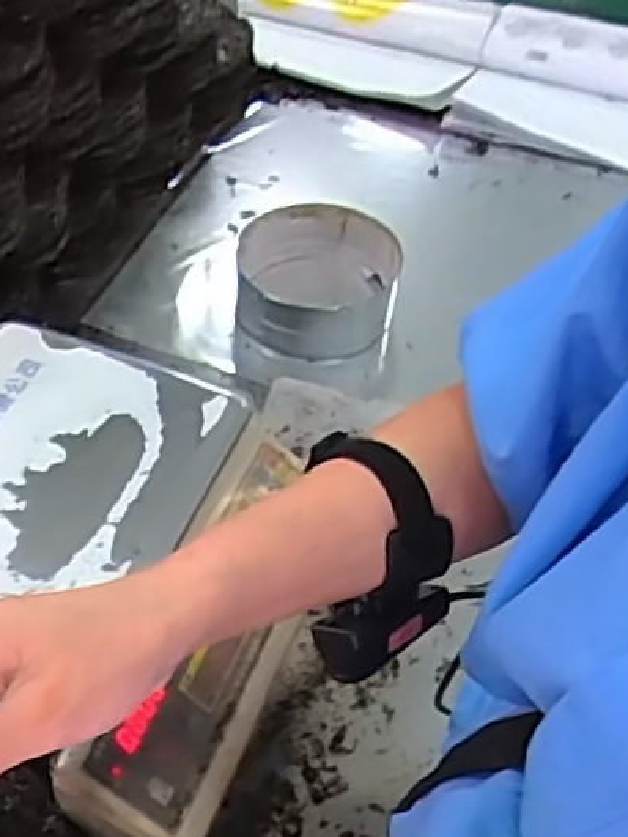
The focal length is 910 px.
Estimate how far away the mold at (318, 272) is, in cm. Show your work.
Edges: (236, 270), (401, 270)
Actual span ≈ 21.1 cm
Span in the image = 401 − 236 = 165 px
Depth = focal length × actual span / span in the image = 910 × 21.1 / 165 = 116.4 cm
